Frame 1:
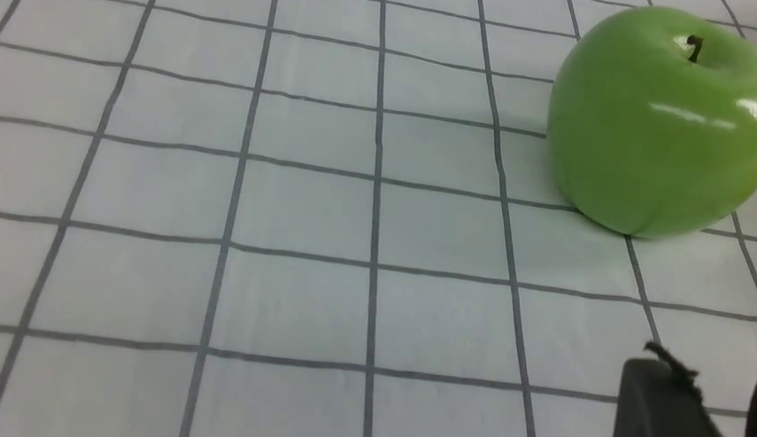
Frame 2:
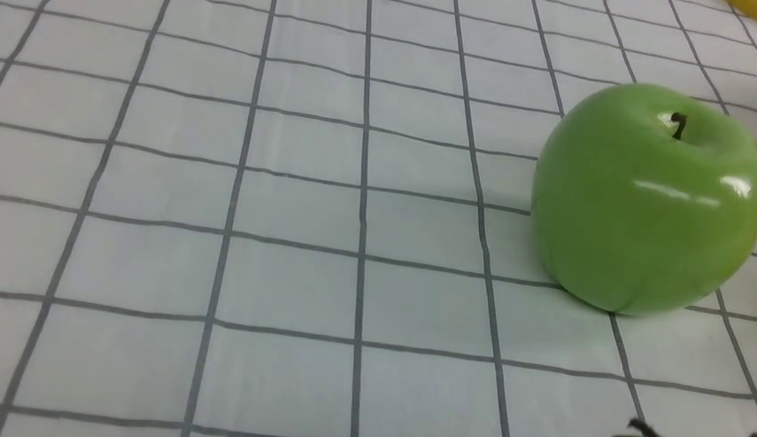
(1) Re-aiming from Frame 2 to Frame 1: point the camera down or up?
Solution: Down.
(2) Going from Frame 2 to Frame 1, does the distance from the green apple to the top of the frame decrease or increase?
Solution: Decrease.
